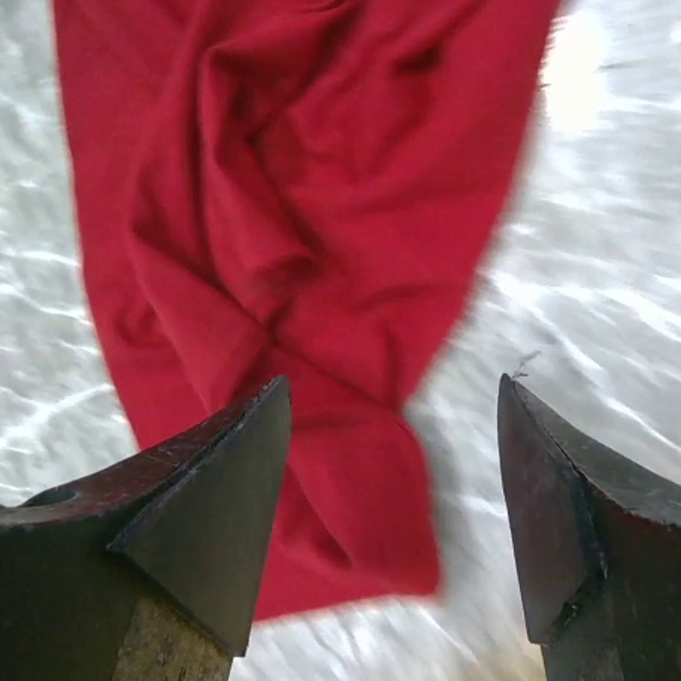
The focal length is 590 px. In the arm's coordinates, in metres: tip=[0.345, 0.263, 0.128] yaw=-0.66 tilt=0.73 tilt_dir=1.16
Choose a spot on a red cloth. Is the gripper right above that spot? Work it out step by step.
Red cloth: at (296, 135)
Where the gripper would land: (459, 317)
Gap right in the image ≈ -0.073 m
Gap up in the image ≈ 0.079 m
Image right, in the arm's axes = (cos(yaw), sin(yaw)) = (cos(-0.66), sin(-0.66)) = (0.790, -0.613)
Image up, in the arm's axes = (-sin(yaw), cos(yaw)) = (0.613, 0.790)
Move = gap right × image right + gap up × image up = -0.073 × (0.790, -0.613) + 0.079 × (0.613, 0.790) = (-0.009, 0.107) m
Goal = tip + move = (0.345, 0.263) + (-0.009, 0.107) = (0.336, 0.370) m
Length of the move = √((-0.009)² + 0.107²) = 0.107 m
Lined up (within 0.02 m)? 0.107 ≥ 0.02, so no
